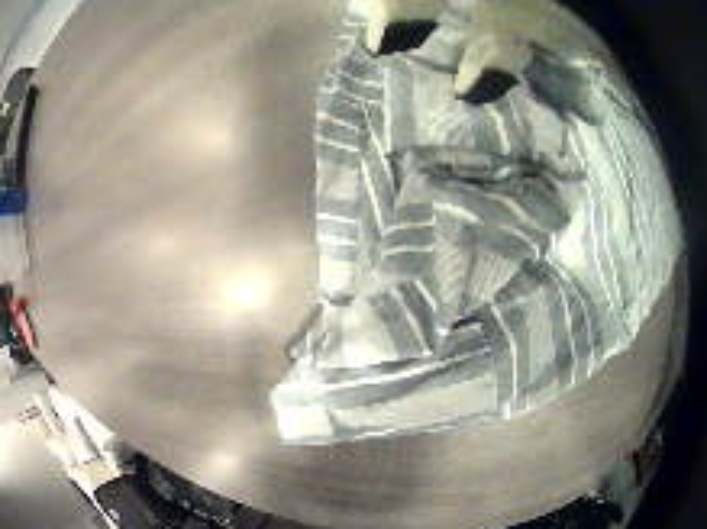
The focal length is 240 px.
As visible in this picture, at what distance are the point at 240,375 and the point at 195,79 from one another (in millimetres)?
286

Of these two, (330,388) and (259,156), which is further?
(259,156)

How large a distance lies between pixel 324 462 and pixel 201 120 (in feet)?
1.101

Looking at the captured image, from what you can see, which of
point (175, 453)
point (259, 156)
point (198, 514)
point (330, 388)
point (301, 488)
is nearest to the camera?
point (330, 388)

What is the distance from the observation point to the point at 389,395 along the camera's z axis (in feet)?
0.362

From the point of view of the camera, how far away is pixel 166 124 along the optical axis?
6.65 inches

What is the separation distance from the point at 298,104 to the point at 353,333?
0.523 feet

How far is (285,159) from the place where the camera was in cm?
16.4

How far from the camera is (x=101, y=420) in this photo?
24.7 centimetres

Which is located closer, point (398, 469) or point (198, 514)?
point (398, 469)

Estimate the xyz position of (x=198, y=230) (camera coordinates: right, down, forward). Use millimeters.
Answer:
(-128, -33, 176)

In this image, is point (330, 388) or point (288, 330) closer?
point (330, 388)

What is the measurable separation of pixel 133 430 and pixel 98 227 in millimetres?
351

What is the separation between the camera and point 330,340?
0.119 meters

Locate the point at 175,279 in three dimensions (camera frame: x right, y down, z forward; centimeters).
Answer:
(-16.3, 1.0, 18.4)

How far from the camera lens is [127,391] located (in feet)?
0.709

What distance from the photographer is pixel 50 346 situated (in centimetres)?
25.9

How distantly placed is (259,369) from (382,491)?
177 mm

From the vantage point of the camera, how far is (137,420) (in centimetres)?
22.2

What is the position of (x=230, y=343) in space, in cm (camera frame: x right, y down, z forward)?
(-10.4, 7.0, 18.4)

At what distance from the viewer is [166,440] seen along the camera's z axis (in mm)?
216

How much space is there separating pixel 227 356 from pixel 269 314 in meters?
0.065

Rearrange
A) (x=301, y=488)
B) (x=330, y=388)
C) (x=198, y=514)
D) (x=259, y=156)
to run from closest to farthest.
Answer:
(x=330, y=388)
(x=259, y=156)
(x=301, y=488)
(x=198, y=514)
